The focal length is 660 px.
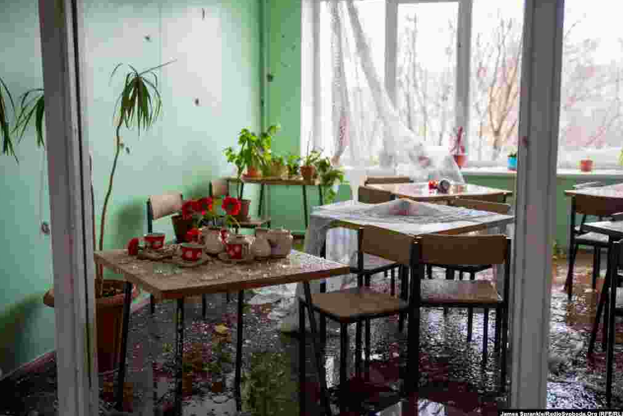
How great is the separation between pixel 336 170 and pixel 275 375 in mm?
2803

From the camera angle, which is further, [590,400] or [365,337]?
[365,337]

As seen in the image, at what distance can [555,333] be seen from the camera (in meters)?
3.70

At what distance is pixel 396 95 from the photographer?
21.9ft

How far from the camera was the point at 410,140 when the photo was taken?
17.8 ft

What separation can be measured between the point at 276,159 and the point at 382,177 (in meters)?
1.00

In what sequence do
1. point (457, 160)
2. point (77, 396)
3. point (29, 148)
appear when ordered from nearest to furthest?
point (77, 396) → point (29, 148) → point (457, 160)

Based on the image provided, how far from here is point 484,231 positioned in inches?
177

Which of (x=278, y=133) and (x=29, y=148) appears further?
(x=278, y=133)

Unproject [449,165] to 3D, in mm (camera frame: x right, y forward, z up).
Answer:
(1141, 5471, 353)

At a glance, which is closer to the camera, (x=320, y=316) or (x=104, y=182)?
(x=320, y=316)

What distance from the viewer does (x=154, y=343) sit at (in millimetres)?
3562

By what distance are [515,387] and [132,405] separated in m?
1.78

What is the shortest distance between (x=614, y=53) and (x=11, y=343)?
18.3 ft

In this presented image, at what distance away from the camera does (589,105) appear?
20.5 feet

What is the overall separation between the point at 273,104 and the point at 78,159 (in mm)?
4977

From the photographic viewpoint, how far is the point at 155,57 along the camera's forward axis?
4460mm

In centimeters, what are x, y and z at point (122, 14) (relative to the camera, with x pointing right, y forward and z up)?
(-114, 401, 117)

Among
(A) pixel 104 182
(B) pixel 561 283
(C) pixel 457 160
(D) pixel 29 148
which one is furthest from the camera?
(C) pixel 457 160

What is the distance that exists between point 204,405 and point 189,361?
0.54m

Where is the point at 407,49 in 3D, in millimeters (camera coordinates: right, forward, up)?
(957, 6628, 1585)

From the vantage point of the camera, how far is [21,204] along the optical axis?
10.3ft

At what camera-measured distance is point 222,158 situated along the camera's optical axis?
575cm
